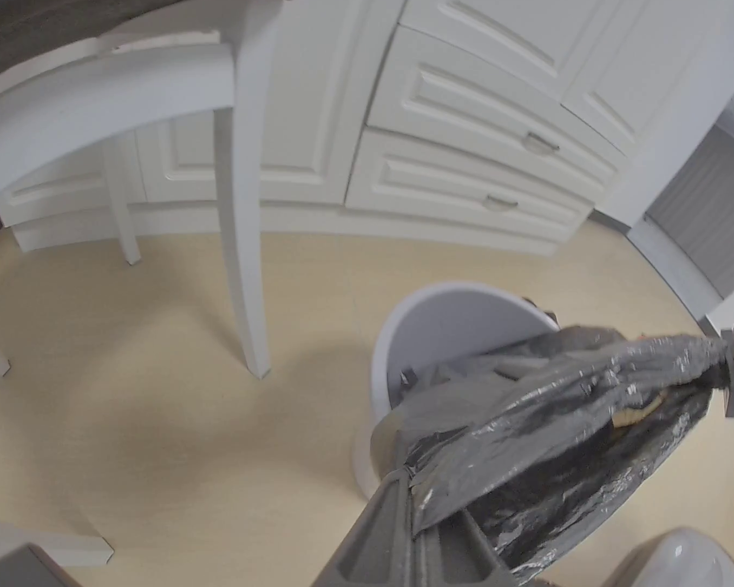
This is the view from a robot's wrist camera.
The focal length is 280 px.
Q1. In terms of distance to the camera, which is greater: the spot at 546,254 or the spot at 466,171?
A1. The spot at 546,254

Q2. Estimate the camera's range to the spot at 495,85. In centimetres, please.
A2. Roughly 43.9 cm

Q3. Please tell me the depth of the spot at 377,91 as seen from the camera. In centimetres, please.
A3. Roughly 43.6 cm

Q4. farther from camera: the spot at 218,120 or the spot at 489,168?
A4. The spot at 489,168

